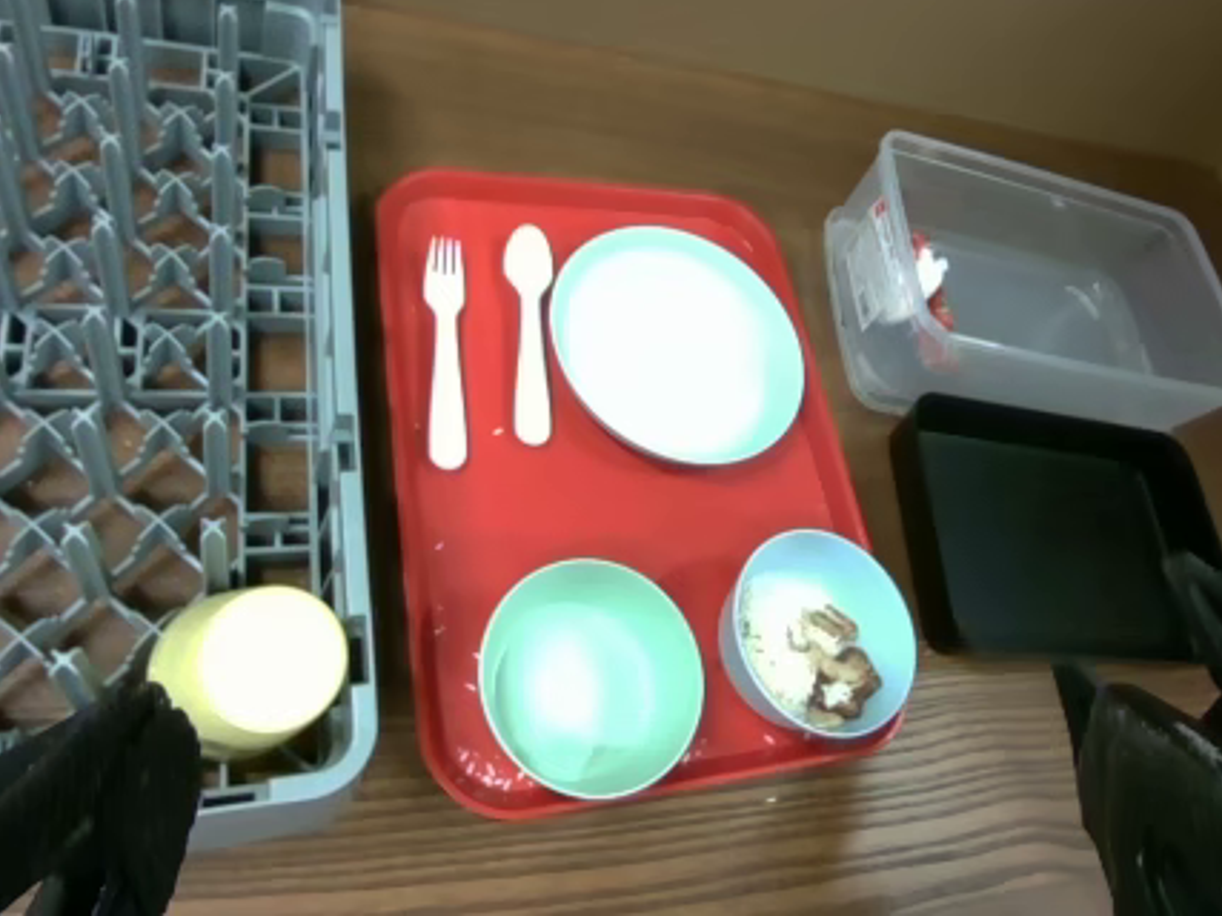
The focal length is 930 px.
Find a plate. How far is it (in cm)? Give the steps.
Pixel: (679, 356)
Edge pixels: (579, 250), (771, 442)
Apparent size = sqrt((771 - 579)^2 + (442 - 250)^2) = 272 px
Actual size: about 18.3 cm
Distance from the camera = focal length * actual size / apparent size = 930 * 18.3 / 272 = 62.6 cm
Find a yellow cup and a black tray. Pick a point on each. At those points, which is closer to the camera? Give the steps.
Yellow cup: pixel (247, 662), depth: about 35.7 cm
Black tray: pixel (1054, 505), depth: about 70.2 cm
Compare the depths: 35.7 < 70.2
Answer: yellow cup
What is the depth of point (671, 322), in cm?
64.6
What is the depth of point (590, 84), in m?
0.737
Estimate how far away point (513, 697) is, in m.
0.491
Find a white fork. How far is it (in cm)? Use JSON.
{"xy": [445, 281], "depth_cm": 59.1}
